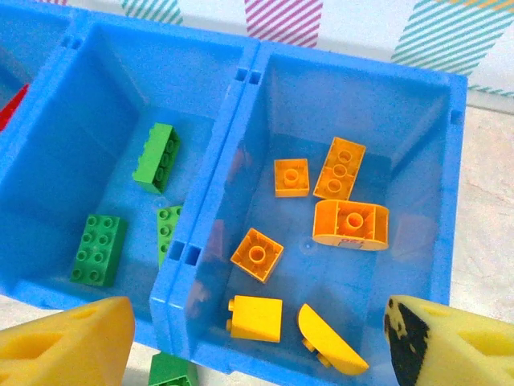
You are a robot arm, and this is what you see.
If the robot kept only the right half of the image, would the green lego located at (x=97, y=259) still be visible? no
If you pan a magnifier upward starting at the photo's bottom edge, which of the green lego located at (x=97, y=259) or the small green brick located at (x=170, y=370) does it pass over first? the small green brick
